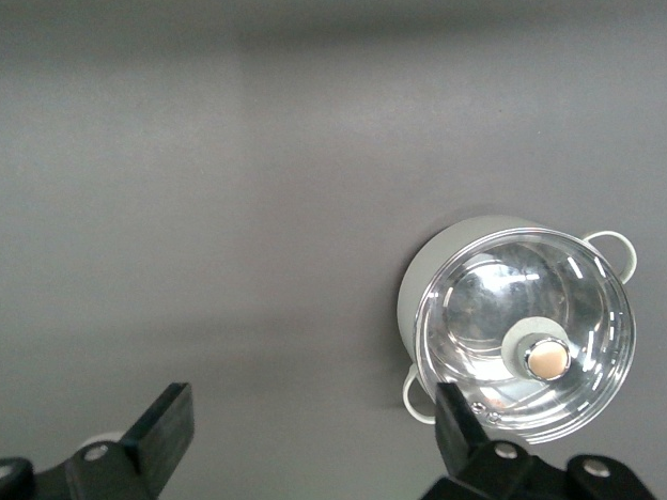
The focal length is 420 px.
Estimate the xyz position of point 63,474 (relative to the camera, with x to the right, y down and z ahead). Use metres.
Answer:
(-0.068, 0.057, 0.103)

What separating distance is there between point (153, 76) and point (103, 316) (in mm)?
341

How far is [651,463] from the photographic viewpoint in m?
0.62

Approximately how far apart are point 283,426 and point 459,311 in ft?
1.01

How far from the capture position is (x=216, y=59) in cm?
53.7

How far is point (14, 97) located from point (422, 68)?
541mm

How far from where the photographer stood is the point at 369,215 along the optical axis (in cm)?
56.5

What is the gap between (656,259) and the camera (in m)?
0.57

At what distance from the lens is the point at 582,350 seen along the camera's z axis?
497 millimetres

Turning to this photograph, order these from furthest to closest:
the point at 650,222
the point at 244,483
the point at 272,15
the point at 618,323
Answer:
the point at 244,483, the point at 650,222, the point at 272,15, the point at 618,323

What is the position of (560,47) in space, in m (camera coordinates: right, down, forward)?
(0.294, -0.263, 0.532)

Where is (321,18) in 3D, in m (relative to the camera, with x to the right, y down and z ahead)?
(-0.016, -0.297, 0.529)

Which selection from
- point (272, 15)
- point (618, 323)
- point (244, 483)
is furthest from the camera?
point (244, 483)

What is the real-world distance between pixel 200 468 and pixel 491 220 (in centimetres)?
55.4

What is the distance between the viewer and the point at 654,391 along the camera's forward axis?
0.60 metres

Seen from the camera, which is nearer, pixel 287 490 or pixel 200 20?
pixel 200 20

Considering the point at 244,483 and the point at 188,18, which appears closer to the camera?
the point at 188,18

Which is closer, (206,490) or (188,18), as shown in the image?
(188,18)

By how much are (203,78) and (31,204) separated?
29.6 centimetres

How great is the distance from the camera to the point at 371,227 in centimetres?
56.7

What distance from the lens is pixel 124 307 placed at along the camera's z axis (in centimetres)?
58.6

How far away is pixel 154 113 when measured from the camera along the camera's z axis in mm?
547

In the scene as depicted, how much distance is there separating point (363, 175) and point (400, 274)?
5.68 inches
